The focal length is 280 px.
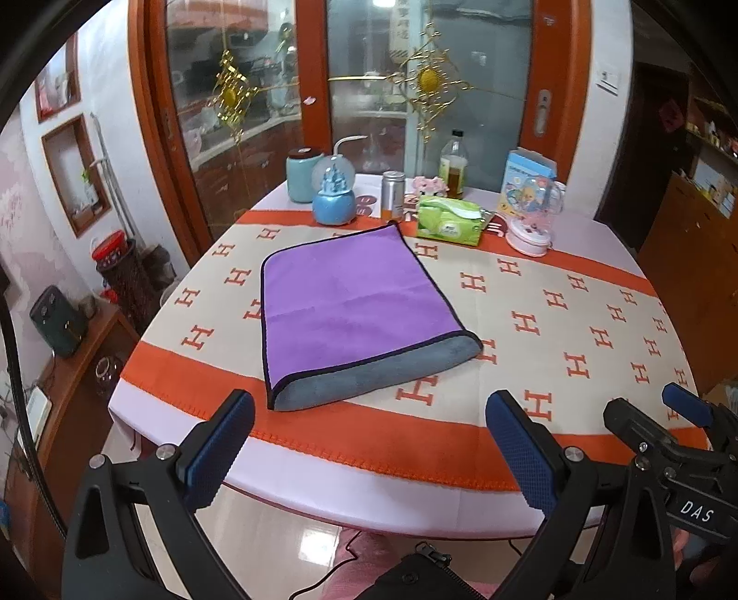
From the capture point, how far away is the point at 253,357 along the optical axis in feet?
1.253

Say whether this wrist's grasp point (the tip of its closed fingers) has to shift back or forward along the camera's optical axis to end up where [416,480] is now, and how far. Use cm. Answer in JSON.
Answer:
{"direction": "forward", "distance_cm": 14.1}

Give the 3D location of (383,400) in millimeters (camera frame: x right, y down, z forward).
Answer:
(20, 109, 340)

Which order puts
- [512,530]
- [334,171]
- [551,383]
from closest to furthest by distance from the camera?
[512,530] → [551,383] → [334,171]

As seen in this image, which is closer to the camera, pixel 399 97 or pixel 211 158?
pixel 399 97

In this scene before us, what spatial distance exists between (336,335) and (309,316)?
0.057m

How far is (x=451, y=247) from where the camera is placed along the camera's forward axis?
22.06 inches

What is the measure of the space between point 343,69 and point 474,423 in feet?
3.127

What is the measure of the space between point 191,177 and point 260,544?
5.042 ft

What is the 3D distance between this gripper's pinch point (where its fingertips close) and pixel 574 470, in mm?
96

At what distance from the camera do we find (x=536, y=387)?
1.118ft

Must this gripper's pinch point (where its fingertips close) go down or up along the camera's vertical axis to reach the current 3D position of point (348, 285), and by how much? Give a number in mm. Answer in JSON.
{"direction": "up", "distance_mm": 81}

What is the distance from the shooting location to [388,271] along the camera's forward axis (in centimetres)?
49.9

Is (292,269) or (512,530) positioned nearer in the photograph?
(512,530)

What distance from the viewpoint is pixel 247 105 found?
0.758 meters

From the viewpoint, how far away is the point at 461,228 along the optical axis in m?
0.534

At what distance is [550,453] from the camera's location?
0.217ft

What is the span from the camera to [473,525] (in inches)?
9.07

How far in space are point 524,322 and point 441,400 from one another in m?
0.210

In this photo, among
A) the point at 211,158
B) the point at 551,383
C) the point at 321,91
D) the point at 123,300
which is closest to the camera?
the point at 551,383

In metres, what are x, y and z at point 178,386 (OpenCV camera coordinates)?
(-0.279, 0.109, 0.342)

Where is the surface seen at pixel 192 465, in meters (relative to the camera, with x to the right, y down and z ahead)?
(-0.051, 0.044, 0.062)

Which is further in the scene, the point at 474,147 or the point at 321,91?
the point at 474,147

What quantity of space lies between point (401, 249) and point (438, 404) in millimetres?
315

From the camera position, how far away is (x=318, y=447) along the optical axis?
29.9 cm

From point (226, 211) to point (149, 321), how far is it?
73.8 cm

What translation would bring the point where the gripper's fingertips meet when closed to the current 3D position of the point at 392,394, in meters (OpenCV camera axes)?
(0.032, 0.068, 0.215)
